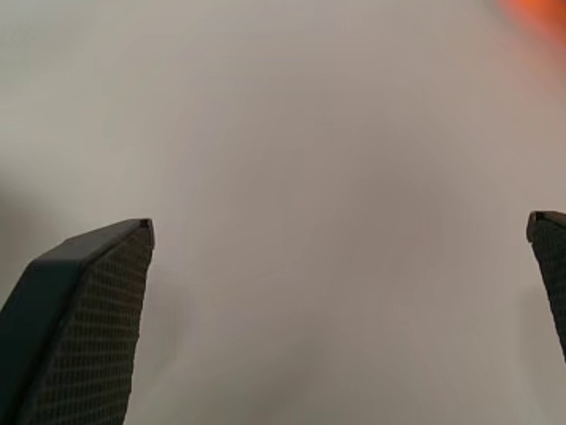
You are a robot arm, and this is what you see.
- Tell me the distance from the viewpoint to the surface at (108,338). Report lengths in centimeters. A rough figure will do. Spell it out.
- Eight centimetres.
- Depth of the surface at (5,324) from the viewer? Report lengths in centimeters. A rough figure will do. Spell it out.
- Seven centimetres.
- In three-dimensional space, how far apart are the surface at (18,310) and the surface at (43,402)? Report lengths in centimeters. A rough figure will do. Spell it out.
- One centimetre.
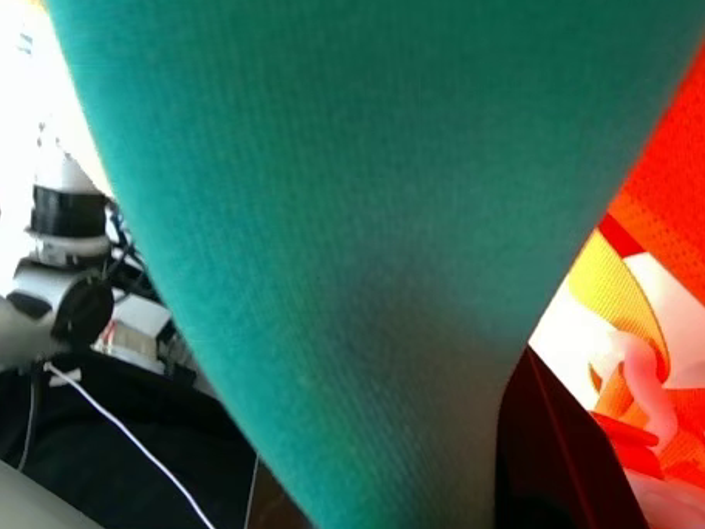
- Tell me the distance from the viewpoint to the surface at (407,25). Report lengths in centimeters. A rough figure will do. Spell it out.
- Five centimetres.
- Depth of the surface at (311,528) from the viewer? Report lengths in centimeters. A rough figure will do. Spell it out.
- Six centimetres.
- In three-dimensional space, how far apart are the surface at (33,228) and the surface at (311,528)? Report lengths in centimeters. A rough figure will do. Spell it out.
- Forty-four centimetres.
